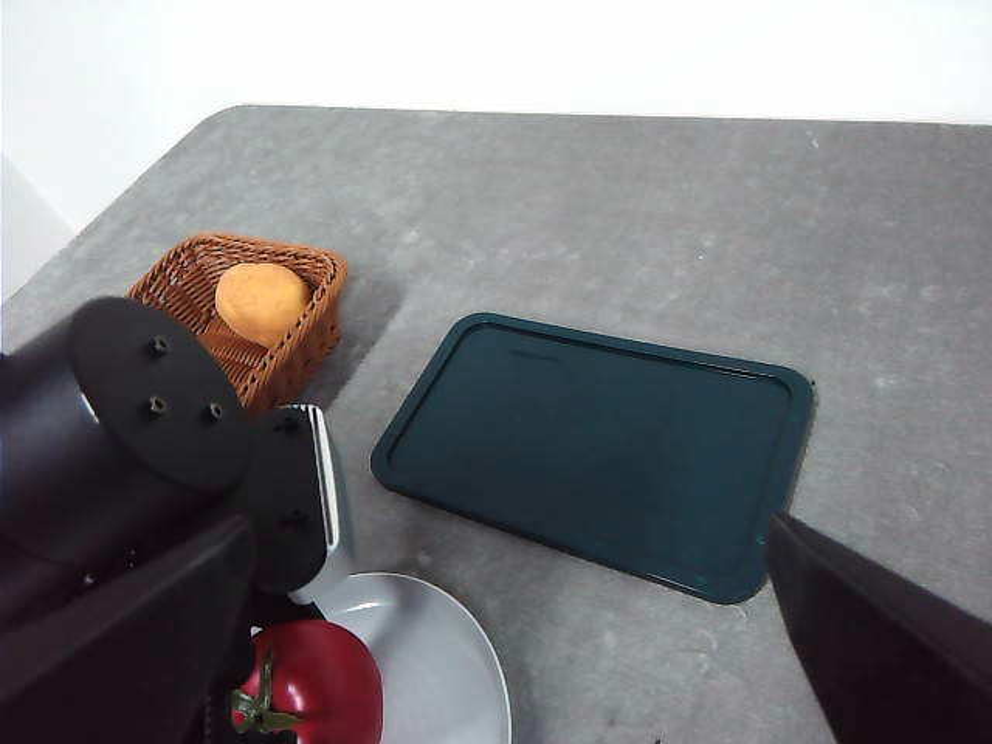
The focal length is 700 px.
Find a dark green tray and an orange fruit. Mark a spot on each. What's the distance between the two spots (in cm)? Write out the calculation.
Dark green tray: pixel (597, 450), depth: about 45.7 cm
Orange fruit: pixel (258, 299), depth: about 54.0 cm
Difference across the image: about 27.3 cm
Depth difference = 54.0 - 45.7 = 8.3 cm
Distance = sqrt(difference across the image^2 + depth difference^2) = sqrt(27.3^2 + 8.3^2) = 28.5 cm
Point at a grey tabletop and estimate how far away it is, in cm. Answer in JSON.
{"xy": [620, 202], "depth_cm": 61.7}
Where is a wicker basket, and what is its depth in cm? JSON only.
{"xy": [296, 326], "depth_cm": 51.9}
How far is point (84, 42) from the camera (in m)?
0.982
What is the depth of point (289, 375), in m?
0.536
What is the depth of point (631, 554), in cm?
40.7
